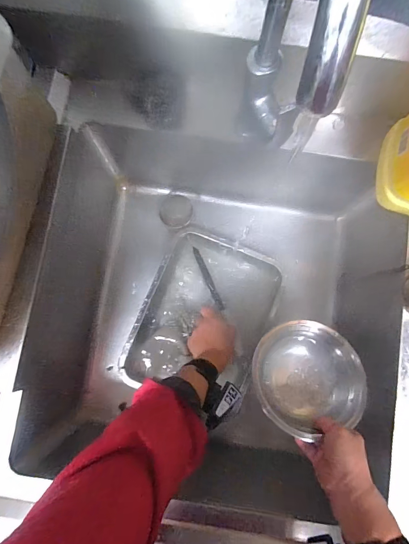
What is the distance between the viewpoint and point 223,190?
766mm

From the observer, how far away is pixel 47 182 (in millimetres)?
483

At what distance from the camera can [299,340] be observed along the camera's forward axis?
1.772 ft

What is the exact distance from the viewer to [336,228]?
72.5 centimetres

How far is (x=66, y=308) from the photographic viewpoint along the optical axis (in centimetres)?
56.0

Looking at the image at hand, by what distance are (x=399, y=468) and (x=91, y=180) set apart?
25.56 inches

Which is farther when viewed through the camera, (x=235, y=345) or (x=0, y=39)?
(x=235, y=345)

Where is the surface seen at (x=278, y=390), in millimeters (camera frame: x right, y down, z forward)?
(121, 194, 538)

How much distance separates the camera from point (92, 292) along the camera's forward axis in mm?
667

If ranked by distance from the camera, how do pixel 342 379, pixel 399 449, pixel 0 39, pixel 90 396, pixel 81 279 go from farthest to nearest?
pixel 90 396, pixel 81 279, pixel 342 379, pixel 399 449, pixel 0 39

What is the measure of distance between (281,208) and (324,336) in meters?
0.319

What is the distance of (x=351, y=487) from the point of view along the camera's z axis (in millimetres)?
390

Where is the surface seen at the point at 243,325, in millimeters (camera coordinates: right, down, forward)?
(81, 113, 690)

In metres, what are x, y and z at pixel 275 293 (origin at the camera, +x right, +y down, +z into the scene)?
(0.150, 0.045, 0.695)

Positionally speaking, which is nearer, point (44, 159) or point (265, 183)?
point (44, 159)

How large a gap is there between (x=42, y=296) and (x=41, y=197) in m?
0.143

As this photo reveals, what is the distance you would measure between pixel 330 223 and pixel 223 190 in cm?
25.1

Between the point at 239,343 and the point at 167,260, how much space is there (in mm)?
230

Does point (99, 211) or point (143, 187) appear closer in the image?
point (99, 211)

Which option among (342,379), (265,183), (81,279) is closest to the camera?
(342,379)

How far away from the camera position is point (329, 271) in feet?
2.362

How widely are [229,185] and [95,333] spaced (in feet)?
1.447

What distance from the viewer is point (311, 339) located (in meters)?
0.538
